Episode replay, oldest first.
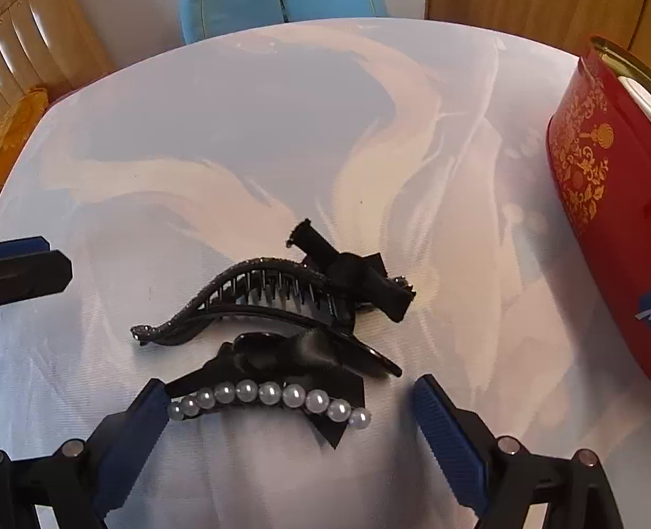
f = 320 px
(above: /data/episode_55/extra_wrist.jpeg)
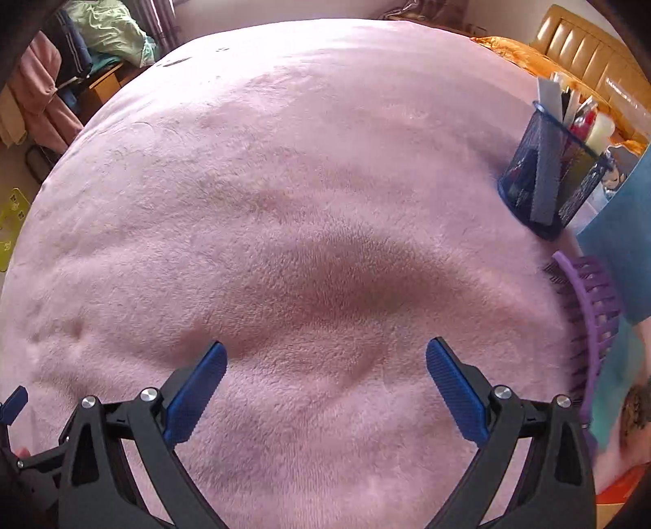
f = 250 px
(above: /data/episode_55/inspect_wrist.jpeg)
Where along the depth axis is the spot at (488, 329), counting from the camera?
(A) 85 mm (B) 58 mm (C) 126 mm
C
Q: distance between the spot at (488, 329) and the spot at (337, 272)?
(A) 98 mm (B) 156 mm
A
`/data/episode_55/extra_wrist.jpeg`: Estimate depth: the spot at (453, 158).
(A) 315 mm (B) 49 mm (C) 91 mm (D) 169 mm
D
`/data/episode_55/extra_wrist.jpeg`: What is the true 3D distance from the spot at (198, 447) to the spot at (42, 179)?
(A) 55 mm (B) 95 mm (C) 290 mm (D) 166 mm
C
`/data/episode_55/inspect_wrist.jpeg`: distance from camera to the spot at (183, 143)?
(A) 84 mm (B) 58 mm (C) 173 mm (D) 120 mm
C
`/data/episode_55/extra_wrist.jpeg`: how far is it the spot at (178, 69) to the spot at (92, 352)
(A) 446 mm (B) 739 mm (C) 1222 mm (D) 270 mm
D
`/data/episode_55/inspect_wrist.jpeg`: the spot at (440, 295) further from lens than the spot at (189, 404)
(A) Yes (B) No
A
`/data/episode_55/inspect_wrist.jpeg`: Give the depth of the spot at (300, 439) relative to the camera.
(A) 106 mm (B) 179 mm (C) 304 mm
A
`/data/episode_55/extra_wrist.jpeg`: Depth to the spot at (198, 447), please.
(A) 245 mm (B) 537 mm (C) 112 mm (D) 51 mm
C
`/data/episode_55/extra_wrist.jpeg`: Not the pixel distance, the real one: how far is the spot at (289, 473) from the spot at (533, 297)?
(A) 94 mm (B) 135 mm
B
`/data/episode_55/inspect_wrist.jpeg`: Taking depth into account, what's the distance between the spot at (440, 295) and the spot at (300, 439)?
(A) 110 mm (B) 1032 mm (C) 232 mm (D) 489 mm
A
